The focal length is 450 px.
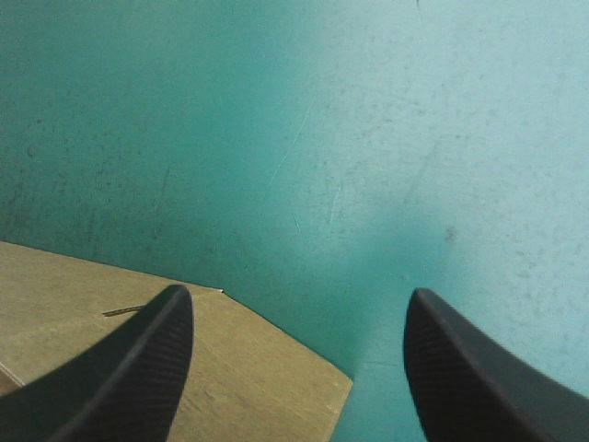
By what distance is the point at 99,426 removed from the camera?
0.068 meters

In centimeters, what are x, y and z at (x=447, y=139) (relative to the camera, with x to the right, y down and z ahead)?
(9.2, -3.6, 27.1)

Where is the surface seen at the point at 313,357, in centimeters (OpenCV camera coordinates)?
(1.2, 9.6, 27.8)

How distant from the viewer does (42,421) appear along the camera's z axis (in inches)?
2.45

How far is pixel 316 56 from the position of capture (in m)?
0.293

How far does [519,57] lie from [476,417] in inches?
9.39

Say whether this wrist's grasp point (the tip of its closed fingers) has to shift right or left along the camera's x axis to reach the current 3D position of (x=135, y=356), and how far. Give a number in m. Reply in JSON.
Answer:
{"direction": "left", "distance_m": 0.030}

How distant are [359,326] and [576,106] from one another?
17.6 centimetres

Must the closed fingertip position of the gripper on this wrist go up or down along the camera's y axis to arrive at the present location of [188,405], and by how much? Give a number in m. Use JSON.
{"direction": "down", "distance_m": 0.043}

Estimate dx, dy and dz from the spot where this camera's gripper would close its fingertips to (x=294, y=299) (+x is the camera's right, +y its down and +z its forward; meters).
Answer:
(-0.001, 0.032, 0.172)

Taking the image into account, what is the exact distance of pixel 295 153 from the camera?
0.296 meters

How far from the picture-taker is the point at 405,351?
12.0 centimetres

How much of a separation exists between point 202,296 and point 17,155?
19.7 cm

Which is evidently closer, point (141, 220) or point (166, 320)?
point (166, 320)

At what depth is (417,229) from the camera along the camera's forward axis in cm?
27.5

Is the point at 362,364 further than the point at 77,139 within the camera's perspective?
No

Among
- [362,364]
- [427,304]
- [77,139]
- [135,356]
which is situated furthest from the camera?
[77,139]

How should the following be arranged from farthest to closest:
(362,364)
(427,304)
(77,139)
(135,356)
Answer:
(77,139)
(362,364)
(427,304)
(135,356)

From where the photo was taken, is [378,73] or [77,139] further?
[77,139]

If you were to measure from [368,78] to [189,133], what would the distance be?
127mm

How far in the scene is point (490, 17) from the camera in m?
0.267

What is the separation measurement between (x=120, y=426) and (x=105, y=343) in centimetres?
1.7

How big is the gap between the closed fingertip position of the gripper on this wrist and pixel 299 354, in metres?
0.160

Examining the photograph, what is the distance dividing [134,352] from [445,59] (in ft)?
0.818

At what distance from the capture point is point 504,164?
0.263 meters

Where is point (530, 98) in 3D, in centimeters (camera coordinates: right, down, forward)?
(13.4, -5.8, 26.0)

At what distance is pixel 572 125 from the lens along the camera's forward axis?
254mm
